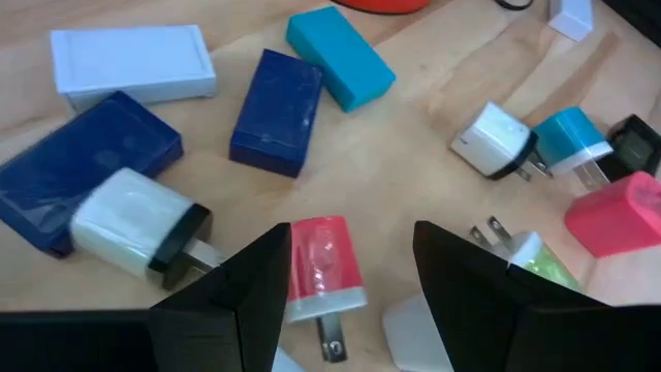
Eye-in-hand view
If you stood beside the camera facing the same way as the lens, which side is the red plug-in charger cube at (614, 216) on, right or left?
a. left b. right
b. right

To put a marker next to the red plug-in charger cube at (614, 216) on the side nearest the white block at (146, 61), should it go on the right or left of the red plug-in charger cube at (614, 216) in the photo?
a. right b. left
b. left

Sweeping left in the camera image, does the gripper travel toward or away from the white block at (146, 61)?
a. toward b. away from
a. toward

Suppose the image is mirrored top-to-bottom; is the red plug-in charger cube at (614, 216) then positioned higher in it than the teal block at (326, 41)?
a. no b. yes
b. yes

